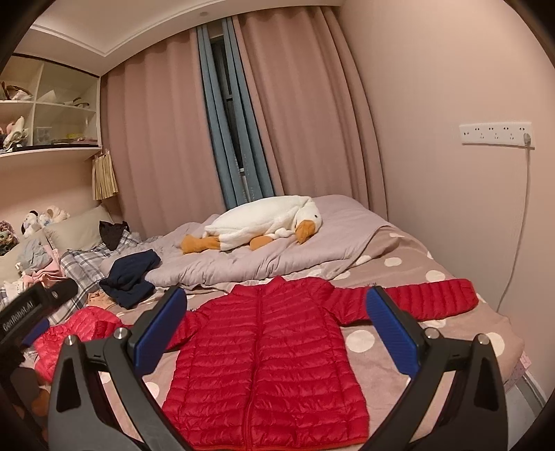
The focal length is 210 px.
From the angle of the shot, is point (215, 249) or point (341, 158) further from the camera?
point (341, 158)

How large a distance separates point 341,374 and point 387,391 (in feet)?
0.341

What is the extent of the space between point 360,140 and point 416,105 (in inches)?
24.68

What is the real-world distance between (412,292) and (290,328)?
34.2 cm

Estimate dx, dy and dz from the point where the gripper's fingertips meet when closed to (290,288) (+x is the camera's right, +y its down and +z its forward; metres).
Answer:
(0.038, 0.153, 0.509)

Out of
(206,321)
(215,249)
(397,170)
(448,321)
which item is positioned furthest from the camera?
(397,170)

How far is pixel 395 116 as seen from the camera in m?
1.131

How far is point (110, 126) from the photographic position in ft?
4.528

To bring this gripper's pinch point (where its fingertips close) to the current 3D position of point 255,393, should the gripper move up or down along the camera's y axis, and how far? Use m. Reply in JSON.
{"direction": "down", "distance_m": 0.263}

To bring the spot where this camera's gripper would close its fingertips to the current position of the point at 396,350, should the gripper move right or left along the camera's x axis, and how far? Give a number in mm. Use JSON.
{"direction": "right", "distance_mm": 53}

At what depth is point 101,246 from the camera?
1.147m

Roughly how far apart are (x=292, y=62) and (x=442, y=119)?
1.185 metres

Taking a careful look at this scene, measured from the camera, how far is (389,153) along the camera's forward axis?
4.495ft

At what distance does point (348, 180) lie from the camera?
1.565 metres

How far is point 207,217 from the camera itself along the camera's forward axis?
1651mm

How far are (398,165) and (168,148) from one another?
176.9 centimetres

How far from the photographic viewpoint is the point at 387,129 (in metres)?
1.288

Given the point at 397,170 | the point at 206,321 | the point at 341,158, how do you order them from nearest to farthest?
the point at 206,321 < the point at 397,170 < the point at 341,158

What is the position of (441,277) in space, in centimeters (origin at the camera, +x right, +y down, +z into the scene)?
(51.1, 15.7, 51.0)

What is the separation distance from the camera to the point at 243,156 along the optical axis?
1.524 metres

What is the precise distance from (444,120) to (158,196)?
2053 millimetres

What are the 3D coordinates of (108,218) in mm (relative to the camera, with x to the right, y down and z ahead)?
(-1581, -85, 1523)

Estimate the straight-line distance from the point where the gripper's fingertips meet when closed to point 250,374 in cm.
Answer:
34.7

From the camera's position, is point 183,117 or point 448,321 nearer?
point 448,321

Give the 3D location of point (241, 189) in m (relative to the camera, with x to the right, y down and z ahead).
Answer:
(-0.275, -0.282, 1.586)

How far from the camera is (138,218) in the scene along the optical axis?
1623 millimetres

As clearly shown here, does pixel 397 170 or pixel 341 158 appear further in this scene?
pixel 341 158
